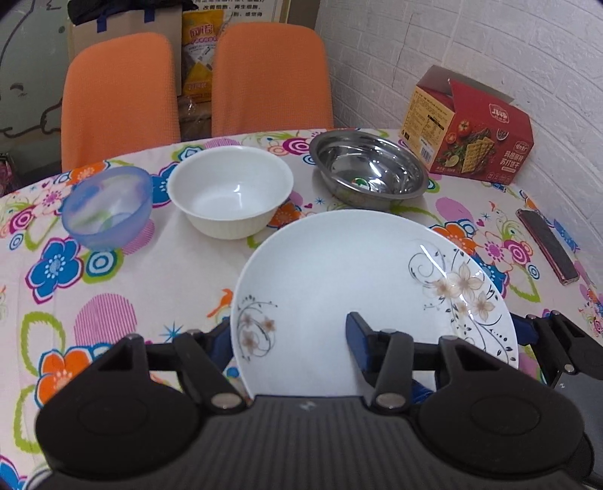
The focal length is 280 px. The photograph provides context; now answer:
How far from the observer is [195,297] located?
212mm

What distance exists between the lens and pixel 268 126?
78.4 cm

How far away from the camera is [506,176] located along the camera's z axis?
442mm

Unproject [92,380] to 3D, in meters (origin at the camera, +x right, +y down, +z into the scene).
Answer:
(-0.060, 0.036, 0.054)

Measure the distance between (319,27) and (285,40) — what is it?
1.623ft

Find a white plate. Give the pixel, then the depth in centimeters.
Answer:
[339,271], 18.3 centimeters

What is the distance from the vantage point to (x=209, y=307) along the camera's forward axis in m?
0.209

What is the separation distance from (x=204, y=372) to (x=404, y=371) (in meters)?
0.058

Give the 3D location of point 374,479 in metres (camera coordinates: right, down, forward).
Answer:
(0.011, 0.041, 0.037)

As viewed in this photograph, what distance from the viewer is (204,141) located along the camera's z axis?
0.367m

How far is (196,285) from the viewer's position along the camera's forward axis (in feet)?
0.719

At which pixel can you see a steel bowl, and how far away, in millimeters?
[369, 170], 345 millimeters

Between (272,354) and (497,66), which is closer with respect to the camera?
(272,354)

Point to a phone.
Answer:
(547,245)

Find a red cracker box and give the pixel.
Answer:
(471, 136)

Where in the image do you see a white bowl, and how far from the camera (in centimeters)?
(230, 192), 29.7 centimeters

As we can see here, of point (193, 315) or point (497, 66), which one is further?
point (497, 66)

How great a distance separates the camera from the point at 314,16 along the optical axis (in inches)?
37.33

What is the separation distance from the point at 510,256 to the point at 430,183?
0.163 meters

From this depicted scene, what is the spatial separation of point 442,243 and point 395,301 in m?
0.056

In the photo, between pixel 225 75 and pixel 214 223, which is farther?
pixel 225 75

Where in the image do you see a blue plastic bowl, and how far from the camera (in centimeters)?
(107,207), 25.3 centimeters

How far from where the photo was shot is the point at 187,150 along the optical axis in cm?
34.6
